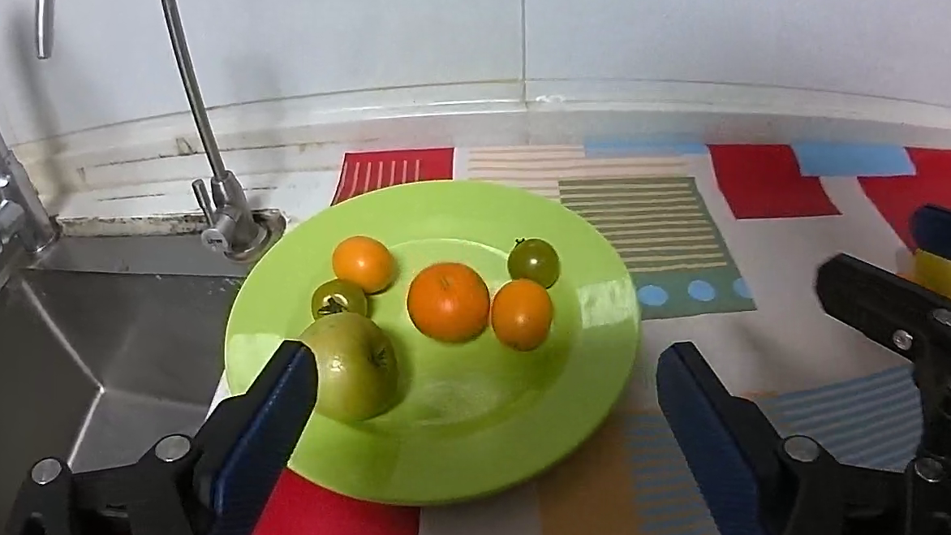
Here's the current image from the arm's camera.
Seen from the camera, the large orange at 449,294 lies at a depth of 23.7cm.
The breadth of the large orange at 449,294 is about 4.1cm.
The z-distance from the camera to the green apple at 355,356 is 19.4cm.
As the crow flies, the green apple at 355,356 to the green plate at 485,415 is 6.6cm.
